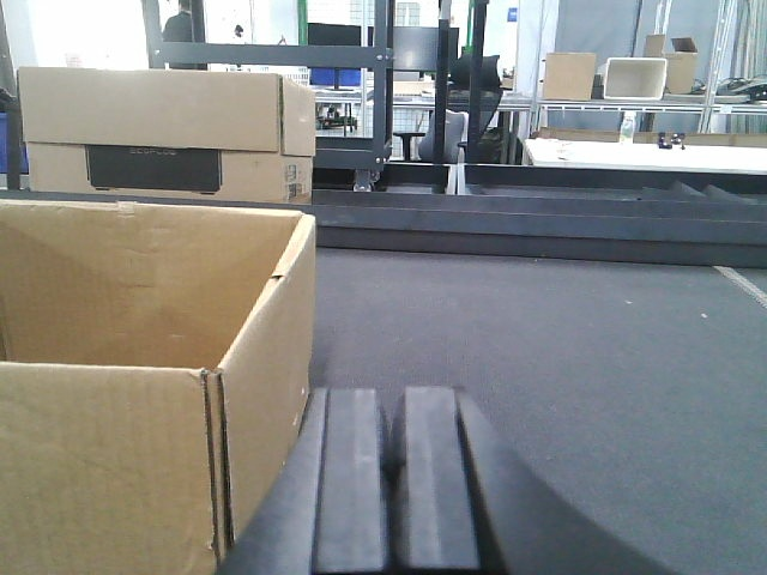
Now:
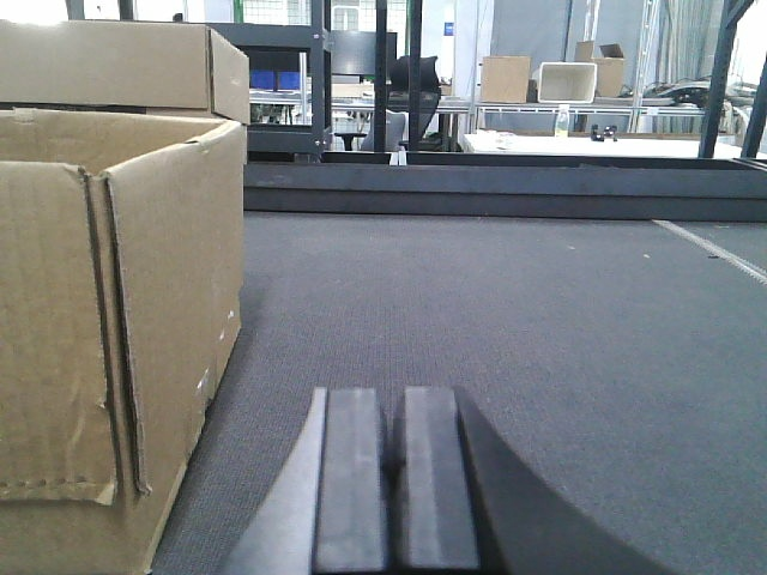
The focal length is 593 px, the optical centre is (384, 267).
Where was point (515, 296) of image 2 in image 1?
[568, 364]
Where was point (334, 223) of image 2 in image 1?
[394, 265]
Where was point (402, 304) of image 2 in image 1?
[458, 370]
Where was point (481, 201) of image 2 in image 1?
[538, 243]
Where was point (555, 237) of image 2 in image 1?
[612, 288]
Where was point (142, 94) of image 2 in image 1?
[217, 135]
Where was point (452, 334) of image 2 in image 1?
[505, 410]
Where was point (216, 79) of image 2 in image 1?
[285, 121]
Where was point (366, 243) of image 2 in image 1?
[424, 292]
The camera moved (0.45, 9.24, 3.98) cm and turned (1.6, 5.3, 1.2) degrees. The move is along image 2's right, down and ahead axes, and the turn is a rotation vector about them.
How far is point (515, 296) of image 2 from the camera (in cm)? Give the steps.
Match in image 1: (568, 364)
Lens distortion: small
Corrected for the turn = (568, 364) rotated by (-1.6, -5.3, -1.2) degrees = (512, 375)
Parallax in y = 375 - 296 = 79 px
Pixels from centre = 375 - 267 = 108 px
Depth = (focal length * move down - pixels from centre * move ahead) / parallax = (593 * 9.24 - 108 * 3.98) / 79 = (5479.32 - 429.84) / 79 = 5049.48 / 79 = 63.9 cm
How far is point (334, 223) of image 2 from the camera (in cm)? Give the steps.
Match in image 1: (394, 265)
Lens distortion: small
Corrected for the turn = (394, 265) rotated by (-1.6, -5.3, -1.2) degrees = (339, 282)
Parallax in y = 282 - 223 = 59 px
Pixels from centre = 282 - 267 = 15 px
Depth = (focal length * move down - pixels from centre * move ahead) / parallax = (593 * 9.24 - 15 * 3.98) / 59 = (5479.32 - 59.7) / 59 = 5419.62 / 59 = 91.9 cm
